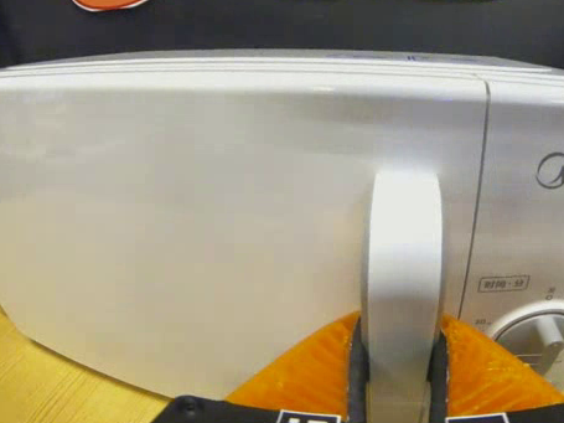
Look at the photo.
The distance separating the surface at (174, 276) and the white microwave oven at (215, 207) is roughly 4.8 cm.
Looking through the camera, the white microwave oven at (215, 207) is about 14.7 cm away.
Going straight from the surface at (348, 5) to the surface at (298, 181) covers 50.3 cm.
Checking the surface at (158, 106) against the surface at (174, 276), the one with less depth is the surface at (158, 106).
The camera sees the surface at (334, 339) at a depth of 13.5 cm.
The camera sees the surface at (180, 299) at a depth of 17.8 cm.
